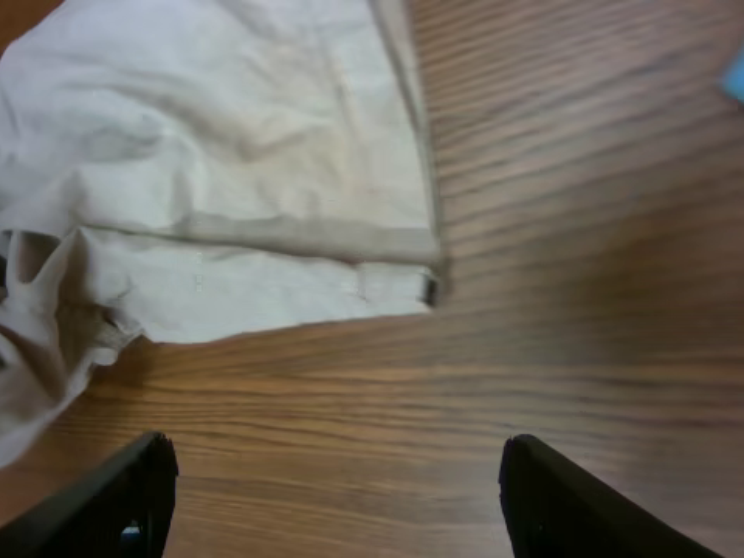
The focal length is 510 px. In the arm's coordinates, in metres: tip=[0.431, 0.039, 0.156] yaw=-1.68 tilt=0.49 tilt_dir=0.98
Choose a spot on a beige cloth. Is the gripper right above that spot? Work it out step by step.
Beige cloth: pixel (177, 161)
Where the gripper would land: (484, 285)
Gap right in the picture ≈ -0.175 m
Gap up in the picture ≈ 0.058 m
Picture right, in the arm's axes = (cos(yaw), sin(yaw)) = (cos(-1.68), sin(-1.68)) = (-0.109, -0.994)
Picture up, in the arm's axes = (-sin(yaw), cos(yaw)) = (0.994, -0.109)
Move = gap right · picture right + gap up · picture up = -0.175 · (-0.109, -0.994) + 0.058 · (0.994, -0.109) = (0.077, 0.168) m
Target = tip + move = (0.431, 0.039) + (0.077, 0.168) = (0.508, 0.207) m
Length of the move = √(0.077² + 0.168²) = 0.185 m
Lined up (within 0.02 m)? 0.185 ≥ 0.02, so no
